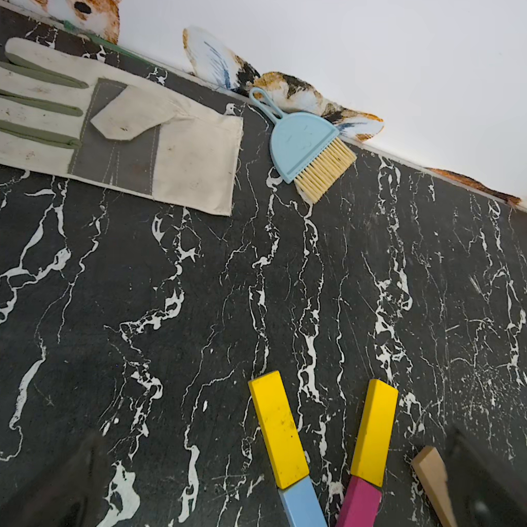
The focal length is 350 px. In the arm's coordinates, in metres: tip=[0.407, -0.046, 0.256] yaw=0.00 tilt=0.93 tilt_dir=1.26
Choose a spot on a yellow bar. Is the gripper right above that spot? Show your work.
Yellow bar: pixel (277, 421)
Going straight down, the gripper lands at: (171, 421)
Gap right in the picture ≈ 0.092 m
Gap up in the picture ≈ 0.000 m
Picture right, in the arm's axes = (cos(yaw), sin(yaw)) = (cos(0.00), sin(0.00)) = (1.000, 0.000)
Picture up, in the arm's axes = (-sin(yaw), cos(yaw)) = (0.000, 1.000)
Move = gap right · picture right + gap up · picture up = 0.092 · (1.000, 0.000) + 0.000 · (0.000, 1.000) = (0.092, 0.000) m
Target = tip + move = (0.407, -0.046) + (0.092, 0.000) = (0.499, -0.046) m
Distance to move = √(0.092² + 0.000²) = 0.092 m
Lined up (within 0.02 m)? 0.092 ≥ 0.02, so no
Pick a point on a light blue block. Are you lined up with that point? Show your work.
Light blue block: pixel (308, 524)
Going straight down, the gripper lands at: (171, 421)
Gap right in the picture ≈ 0.121 m
Gap up in the picture ≈ -0.077 m
Picture right, in the arm's axes = (cos(yaw), sin(yaw)) = (cos(0.00), sin(0.00)) = (1.000, 0.000)
Picture up, in the arm's axes = (-sin(yaw), cos(yaw)) = (0.000, 1.000)
Move = gap right · picture right + gap up · picture up = 0.121 · (1.000, 0.000) + (-0.077) · (0.000, 1.000) = (0.121, -0.077) m
Target = tip + move = (0.407, -0.046) + (0.121, -0.077) = (0.528, -0.123) m
Distance to move = √(0.121² + (-0.077)²) = 0.143 m
Lined up (within 0.02 m)? 0.143 ≥ 0.02, so no
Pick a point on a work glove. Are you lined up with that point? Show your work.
Work glove: pixel (81, 121)
Going straight down, the gripper lands at: (171, 421)
Gap right in the picture ≈ -0.120 m
Gap up in the picture ≈ 0.259 m
Picture right, in the arm's axes = (cos(yaw), sin(yaw)) = (cos(0.00), sin(0.00)) = (1.000, 0.000)
Picture up, in the arm's axes = (-sin(yaw), cos(yaw)) = (0.000, 1.000)
Move = gap right · picture right + gap up · picture up = -0.120 · (1.000, 0.000) + 0.259 · (0.000, 1.000) = (-0.120, 0.259) m
Target = tip + move = (0.407, -0.046) + (-0.120, 0.259) = (0.287, 0.213) m
Distance to move = √((-0.120)² + 0.259²) = 0.285 m
Lined up (within 0.02 m)? 0.285 ≥ 0.02, so no
